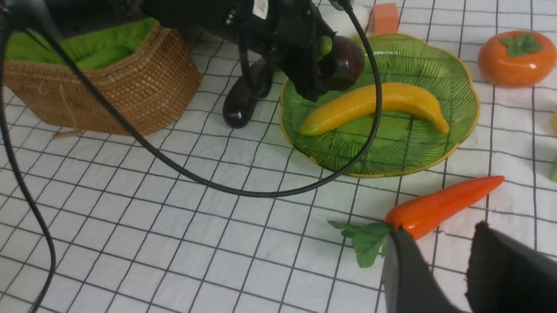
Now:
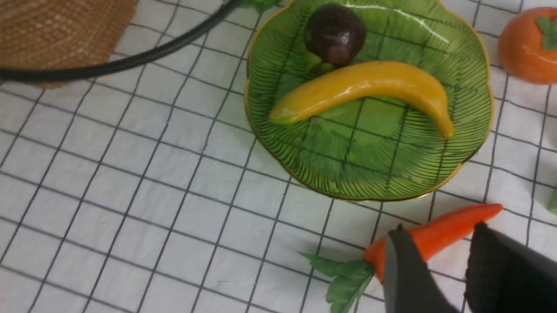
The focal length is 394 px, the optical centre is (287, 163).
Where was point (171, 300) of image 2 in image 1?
[229, 270]
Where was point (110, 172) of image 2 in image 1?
[184, 184]
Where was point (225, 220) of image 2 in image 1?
[271, 209]
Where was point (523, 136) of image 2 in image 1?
[516, 127]
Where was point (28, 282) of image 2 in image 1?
[121, 262]
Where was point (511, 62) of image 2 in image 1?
[492, 75]
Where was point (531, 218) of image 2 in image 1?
[535, 187]
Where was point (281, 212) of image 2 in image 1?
[315, 200]
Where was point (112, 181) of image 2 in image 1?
[186, 190]
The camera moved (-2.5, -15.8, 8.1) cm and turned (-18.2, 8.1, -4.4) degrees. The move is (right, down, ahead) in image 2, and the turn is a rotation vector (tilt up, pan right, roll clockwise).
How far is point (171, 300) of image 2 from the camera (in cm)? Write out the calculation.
Same point in image 1: (229, 270)
Lens distortion: small
Corrected for the turn = (229, 270) rotated by (18.2, -8.1, 4.4) degrees = (170, 137)
Shift in y = 137 − 300 = -163 px
Pixels from centre = 137 − 163 = -26 px
Depth = (focal length × move down − pixels from centre × move ahead) / shift = (394 × (-15.8) − (-26) × 8.1) / (-163) = (-6225.2 − (-210.6)) / (-163) = -6014.6 / (-163) = 36.9 cm
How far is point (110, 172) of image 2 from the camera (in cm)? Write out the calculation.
Same point in image 1: (184, 184)
Lens distortion: small
Corrected for the turn = (184, 184) rotated by (18.2, -8.1, 4.4) degrees = (120, 43)
Shift in y = 43 − 172 = -129 px
Pixels from centre = 43 − 163 = -120 px
Depth = (focal length × move down − pixels from centre × move ahead) / shift = (394 × (-15.8) − (-120) × 8.1) / (-129) = (-6225.2 − (-972)) / (-129) = -5253.2 / (-129) = 40.7 cm
